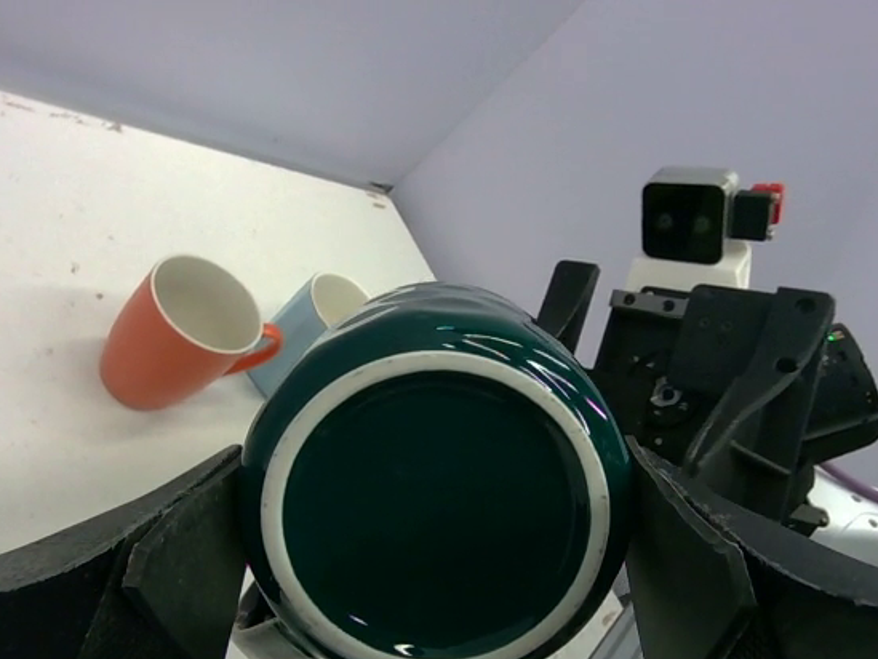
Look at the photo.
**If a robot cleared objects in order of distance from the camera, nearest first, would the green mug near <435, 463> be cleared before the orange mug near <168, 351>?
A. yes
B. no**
A.

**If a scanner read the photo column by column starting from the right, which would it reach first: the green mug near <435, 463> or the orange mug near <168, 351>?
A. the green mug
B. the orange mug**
A.

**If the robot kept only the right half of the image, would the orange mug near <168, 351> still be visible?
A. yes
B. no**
B.

